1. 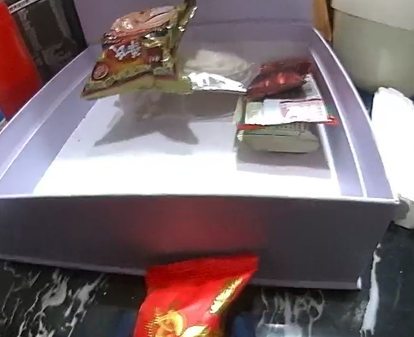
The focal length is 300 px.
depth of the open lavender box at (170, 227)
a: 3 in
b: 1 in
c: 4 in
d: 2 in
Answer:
c
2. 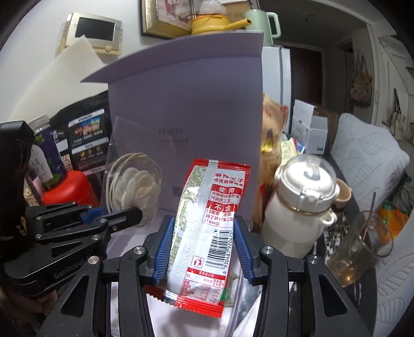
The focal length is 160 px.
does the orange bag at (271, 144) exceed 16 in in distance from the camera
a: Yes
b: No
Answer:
b
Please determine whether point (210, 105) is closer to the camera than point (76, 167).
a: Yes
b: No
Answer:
a
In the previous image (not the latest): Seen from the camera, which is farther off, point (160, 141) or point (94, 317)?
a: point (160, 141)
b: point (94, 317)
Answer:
a
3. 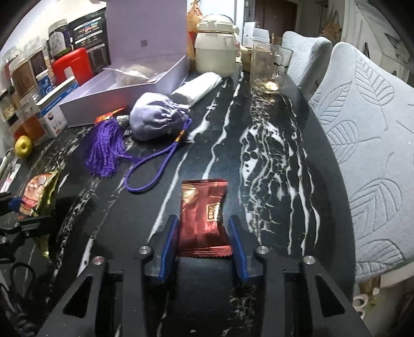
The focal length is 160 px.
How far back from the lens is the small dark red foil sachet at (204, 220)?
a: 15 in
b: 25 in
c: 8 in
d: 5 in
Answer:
d
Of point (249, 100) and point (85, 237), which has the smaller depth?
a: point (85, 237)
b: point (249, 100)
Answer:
a
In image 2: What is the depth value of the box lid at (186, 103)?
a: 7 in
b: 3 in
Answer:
a
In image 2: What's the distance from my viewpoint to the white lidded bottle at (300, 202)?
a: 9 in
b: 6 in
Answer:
b
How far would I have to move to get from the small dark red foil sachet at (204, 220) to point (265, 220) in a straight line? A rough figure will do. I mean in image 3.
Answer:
2 in.
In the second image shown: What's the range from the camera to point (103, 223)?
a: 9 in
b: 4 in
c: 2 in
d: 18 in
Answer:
b
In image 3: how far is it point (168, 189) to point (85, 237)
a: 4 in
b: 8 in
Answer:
a
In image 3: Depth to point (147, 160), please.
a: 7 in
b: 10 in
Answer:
a
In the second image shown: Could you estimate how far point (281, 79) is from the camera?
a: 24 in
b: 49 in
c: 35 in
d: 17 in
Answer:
a
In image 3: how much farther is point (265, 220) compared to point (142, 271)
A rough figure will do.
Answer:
3 in.
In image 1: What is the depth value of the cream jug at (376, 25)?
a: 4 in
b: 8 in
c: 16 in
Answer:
b
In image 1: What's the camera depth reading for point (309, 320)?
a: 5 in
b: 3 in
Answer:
a
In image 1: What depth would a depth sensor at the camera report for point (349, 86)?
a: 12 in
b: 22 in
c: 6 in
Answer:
c
